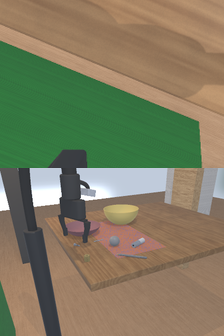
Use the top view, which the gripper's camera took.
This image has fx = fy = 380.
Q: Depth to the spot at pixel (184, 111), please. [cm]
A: The camera is 104.5 cm from the spot at pixel (184, 111).
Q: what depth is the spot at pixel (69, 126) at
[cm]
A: It's roughly 80.4 cm from the lens.
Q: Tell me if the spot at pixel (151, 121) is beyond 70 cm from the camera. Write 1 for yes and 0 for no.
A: 1
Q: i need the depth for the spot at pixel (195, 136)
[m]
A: Estimated at 0.958 m.
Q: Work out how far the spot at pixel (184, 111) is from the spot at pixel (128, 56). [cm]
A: I'd say 84.9 cm.
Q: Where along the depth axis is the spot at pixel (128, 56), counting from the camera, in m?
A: I'd estimate 0.223 m.
